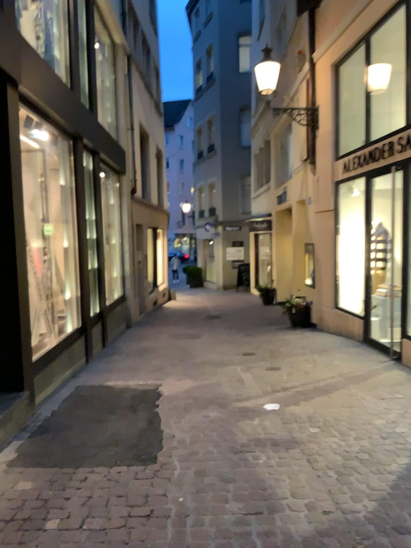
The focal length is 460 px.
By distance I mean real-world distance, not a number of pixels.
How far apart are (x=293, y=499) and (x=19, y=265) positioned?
2.75 meters

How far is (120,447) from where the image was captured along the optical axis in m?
3.38

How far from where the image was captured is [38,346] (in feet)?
14.7

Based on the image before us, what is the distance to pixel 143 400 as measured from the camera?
443cm

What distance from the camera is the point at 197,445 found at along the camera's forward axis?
3.37 metres

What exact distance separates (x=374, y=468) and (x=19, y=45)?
4.05 metres

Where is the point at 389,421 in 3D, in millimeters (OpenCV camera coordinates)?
(1529, 1271, 3809)

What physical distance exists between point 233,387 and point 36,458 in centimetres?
219

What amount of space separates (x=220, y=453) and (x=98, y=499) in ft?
3.04

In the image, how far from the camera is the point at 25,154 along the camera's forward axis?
4062 mm

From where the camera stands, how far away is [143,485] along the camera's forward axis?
2.79 m

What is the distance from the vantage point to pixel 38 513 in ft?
8.10

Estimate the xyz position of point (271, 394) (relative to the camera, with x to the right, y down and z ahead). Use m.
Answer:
(0.67, 1.26, 4.61)

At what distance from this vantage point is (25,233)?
396 cm

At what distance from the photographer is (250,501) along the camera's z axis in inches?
103

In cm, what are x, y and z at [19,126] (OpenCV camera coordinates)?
(-155, -118, 385)
